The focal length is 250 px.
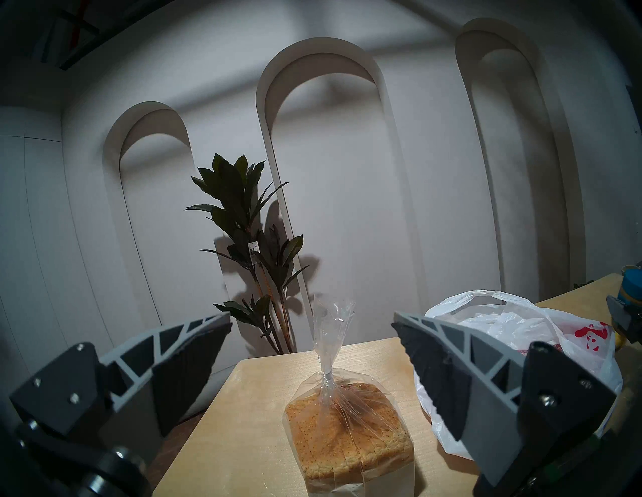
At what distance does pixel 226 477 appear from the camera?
12.56 inches

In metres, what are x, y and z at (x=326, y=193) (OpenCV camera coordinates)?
(0.072, -0.371, 1.668)

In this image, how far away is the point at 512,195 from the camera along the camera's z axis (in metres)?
1.557

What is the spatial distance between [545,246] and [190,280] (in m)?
2.717

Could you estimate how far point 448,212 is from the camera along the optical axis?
4.716 ft

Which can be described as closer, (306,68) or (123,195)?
(306,68)

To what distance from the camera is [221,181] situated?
119.3cm

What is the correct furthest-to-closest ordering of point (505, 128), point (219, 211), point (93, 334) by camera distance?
1. point (93, 334)
2. point (505, 128)
3. point (219, 211)

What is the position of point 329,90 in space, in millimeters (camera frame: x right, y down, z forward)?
(86, -1059, 1565)

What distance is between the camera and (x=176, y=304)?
186.8cm

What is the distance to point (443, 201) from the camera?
4.697 ft

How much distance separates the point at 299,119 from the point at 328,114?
0.198 meters

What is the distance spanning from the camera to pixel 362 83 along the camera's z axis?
1.539m

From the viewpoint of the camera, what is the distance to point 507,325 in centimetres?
45.5

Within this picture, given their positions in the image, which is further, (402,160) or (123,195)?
(123,195)

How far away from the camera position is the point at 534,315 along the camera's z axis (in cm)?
41.3

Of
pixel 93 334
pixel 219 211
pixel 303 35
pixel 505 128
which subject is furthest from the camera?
pixel 93 334

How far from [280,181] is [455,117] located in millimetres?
1188

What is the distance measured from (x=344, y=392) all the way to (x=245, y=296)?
1.480 m

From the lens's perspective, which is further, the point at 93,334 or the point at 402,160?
the point at 93,334

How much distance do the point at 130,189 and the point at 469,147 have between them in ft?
8.042

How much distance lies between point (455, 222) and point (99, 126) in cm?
263.5

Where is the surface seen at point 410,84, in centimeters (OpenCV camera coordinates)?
(56.8, -98.0, 134.5)
